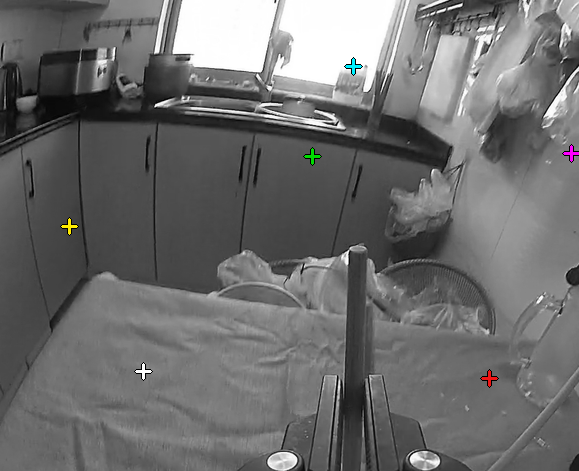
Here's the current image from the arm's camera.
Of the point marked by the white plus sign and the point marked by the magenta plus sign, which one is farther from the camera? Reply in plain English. The point marked by the magenta plus sign lies farther out.
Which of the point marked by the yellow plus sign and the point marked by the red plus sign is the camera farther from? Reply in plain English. The point marked by the yellow plus sign is deeper.
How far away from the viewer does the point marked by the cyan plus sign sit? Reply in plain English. Roughly 1.74 meters from the viewpoint.
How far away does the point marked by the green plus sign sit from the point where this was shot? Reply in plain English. I'd estimate 1.33 meters.
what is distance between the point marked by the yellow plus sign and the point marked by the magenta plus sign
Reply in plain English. About 1.62 meters apart.
